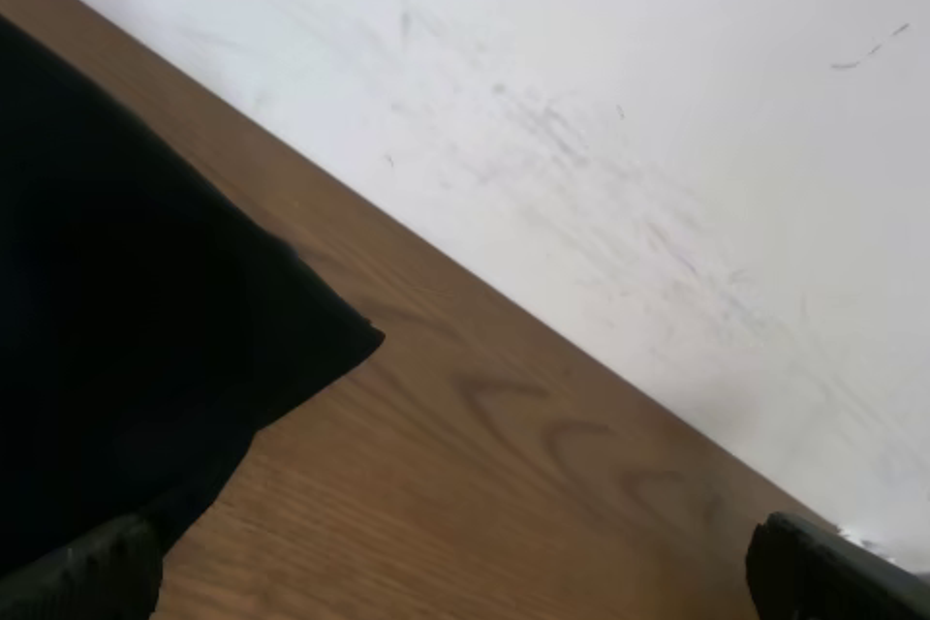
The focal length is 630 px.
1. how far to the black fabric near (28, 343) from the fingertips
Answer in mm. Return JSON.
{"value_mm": 212}
